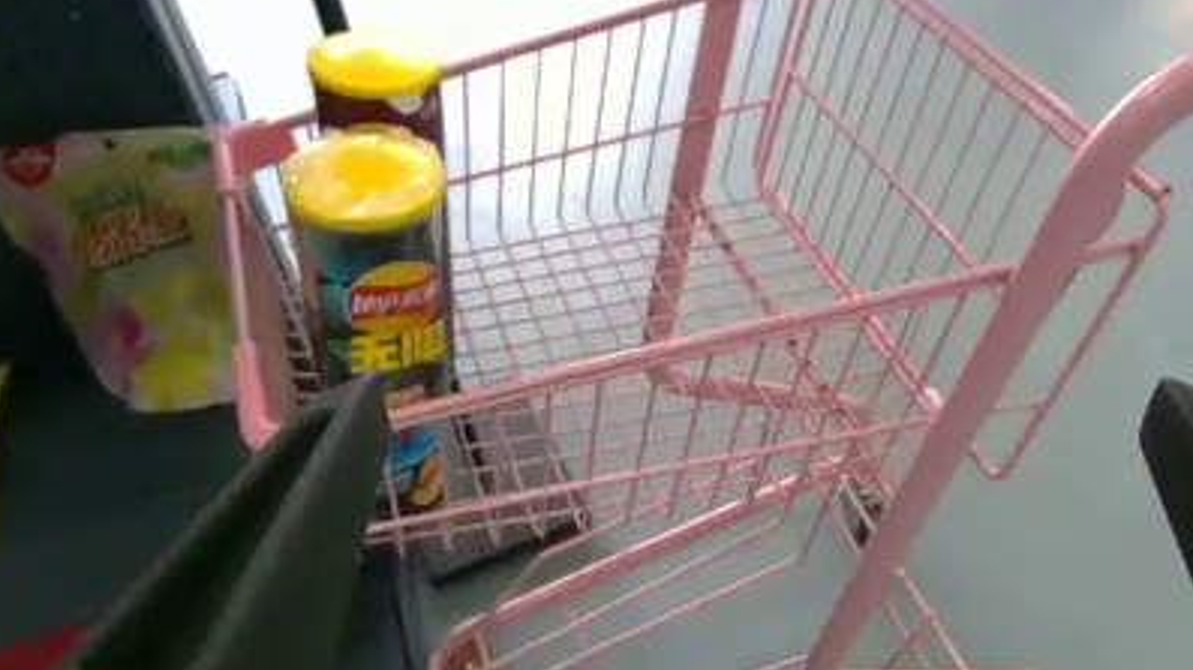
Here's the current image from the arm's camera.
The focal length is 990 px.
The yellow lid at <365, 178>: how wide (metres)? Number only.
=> 0.07
